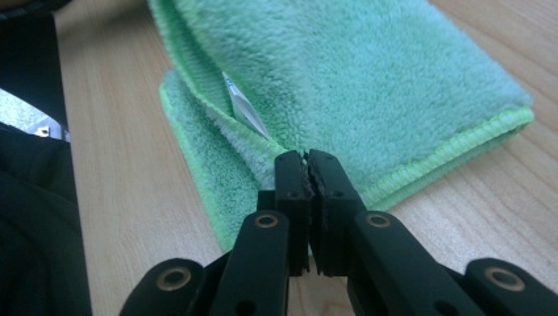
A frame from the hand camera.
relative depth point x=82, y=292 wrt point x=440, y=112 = 38 millimetres
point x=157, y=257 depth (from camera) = 137 millimetres
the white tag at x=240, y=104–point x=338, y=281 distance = 82 millimetres
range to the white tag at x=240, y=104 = 123 millimetres
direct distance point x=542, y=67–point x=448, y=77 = 49 millimetres
